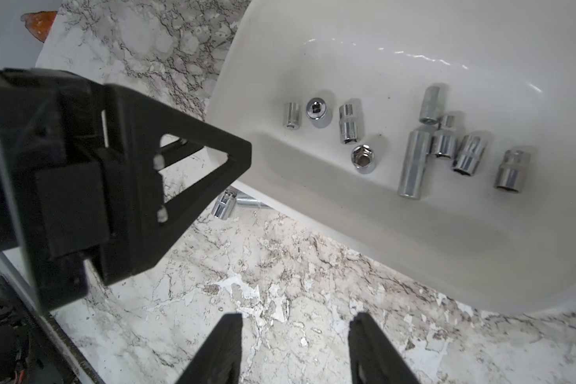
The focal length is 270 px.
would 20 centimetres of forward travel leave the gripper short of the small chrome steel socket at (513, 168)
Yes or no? No
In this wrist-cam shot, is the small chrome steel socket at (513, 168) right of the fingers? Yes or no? Yes
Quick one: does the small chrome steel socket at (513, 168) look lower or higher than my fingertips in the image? Higher
